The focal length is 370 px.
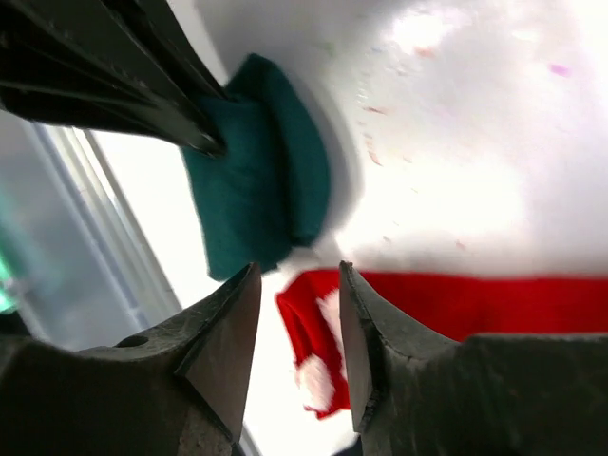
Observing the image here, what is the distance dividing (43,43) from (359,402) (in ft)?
0.462

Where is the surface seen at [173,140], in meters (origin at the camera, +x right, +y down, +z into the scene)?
(-0.058, -0.036, 0.157)

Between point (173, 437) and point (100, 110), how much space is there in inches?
5.06

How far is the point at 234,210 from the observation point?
0.162 meters

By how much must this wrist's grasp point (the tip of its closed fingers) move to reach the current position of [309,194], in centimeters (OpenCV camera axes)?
(0.4, -3.3, 2.1)

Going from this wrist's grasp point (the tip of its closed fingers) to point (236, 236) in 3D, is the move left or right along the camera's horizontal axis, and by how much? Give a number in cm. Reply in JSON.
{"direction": "left", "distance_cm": 2.8}

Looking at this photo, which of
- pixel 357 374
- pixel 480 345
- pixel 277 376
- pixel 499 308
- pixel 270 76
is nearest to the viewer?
pixel 480 345

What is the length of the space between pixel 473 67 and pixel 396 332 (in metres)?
0.093

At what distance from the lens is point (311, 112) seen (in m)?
0.166

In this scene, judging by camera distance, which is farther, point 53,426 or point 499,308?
point 499,308

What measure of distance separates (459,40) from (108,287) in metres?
0.377

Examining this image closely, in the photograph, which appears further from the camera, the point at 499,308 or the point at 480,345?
the point at 499,308

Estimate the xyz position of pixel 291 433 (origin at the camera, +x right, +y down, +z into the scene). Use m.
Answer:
(-0.015, 0.157, 0.280)

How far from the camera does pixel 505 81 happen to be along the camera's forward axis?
4.68 inches

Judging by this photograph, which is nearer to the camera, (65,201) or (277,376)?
(277,376)

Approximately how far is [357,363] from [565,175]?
0.297 feet

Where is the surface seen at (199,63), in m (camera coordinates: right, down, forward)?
(-0.042, -0.061, 0.140)

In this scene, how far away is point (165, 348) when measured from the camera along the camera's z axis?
69mm

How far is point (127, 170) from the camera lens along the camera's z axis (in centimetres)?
27.6

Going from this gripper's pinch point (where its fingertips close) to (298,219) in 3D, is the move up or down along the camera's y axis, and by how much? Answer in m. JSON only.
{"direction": "up", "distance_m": 0.021}

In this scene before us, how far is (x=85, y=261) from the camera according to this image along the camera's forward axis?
390mm

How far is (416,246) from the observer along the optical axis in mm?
160

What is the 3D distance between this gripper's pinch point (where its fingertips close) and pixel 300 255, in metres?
0.053

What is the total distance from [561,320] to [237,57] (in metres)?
0.175

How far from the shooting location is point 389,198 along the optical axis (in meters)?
0.159

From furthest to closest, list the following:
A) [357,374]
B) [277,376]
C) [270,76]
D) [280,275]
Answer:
[277,376] > [280,275] > [270,76] > [357,374]

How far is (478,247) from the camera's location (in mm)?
144
